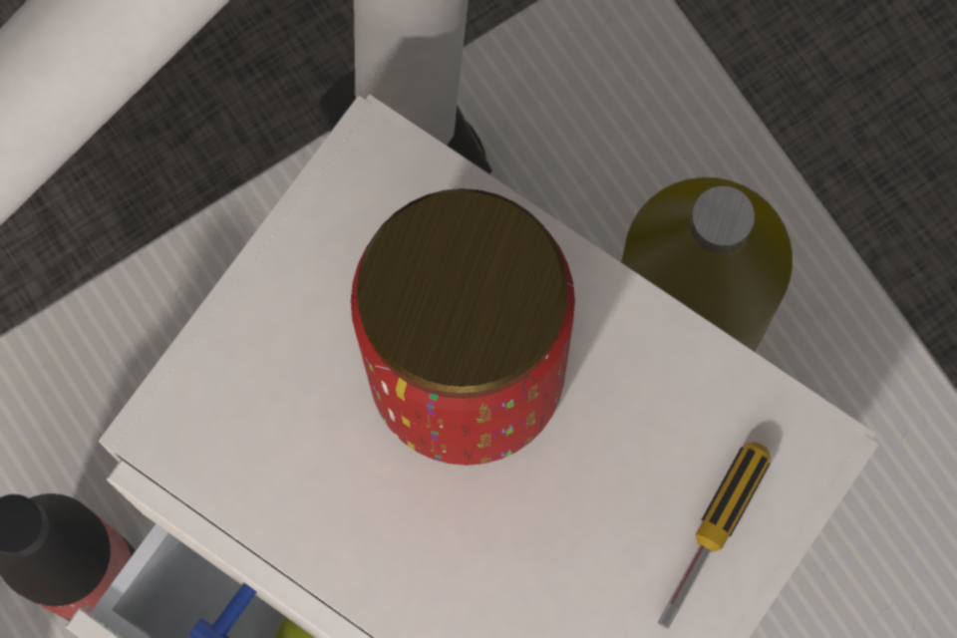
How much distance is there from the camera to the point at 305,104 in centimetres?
209.5

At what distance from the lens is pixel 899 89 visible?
209.4 cm

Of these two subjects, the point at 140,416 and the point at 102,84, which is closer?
the point at 102,84

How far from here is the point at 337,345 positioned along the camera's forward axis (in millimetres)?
1001

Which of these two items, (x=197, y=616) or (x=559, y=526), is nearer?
(x=559, y=526)

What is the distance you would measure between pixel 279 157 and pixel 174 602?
3.047ft

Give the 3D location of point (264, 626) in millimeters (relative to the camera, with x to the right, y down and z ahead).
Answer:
(-117, 169, 1204)

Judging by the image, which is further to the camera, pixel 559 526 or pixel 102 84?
pixel 559 526

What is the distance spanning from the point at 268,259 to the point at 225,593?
26.9cm

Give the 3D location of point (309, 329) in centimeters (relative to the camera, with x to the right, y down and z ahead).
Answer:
(-7.7, 0.5, 100.3)

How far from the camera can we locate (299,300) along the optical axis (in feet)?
3.302

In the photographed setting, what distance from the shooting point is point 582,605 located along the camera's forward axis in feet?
3.192

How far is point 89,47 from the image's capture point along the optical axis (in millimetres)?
886

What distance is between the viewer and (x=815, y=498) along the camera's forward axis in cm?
98.3

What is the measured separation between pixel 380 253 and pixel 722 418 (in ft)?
0.704

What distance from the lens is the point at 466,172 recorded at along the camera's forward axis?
1.020 metres

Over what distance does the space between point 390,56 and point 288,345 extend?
18.3cm
